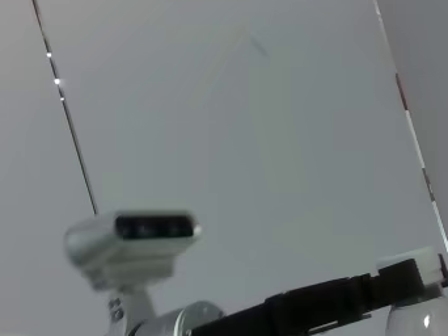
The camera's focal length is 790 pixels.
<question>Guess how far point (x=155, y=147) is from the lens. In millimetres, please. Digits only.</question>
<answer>896</answer>
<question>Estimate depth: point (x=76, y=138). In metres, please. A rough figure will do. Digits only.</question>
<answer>0.87</answer>
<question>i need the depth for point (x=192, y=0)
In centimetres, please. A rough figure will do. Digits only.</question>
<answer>92</answer>
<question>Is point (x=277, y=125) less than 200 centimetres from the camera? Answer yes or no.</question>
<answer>Yes.</answer>
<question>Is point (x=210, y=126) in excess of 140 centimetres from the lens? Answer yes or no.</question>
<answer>No.</answer>
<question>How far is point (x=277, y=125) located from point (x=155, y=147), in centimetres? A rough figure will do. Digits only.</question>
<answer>15</answer>
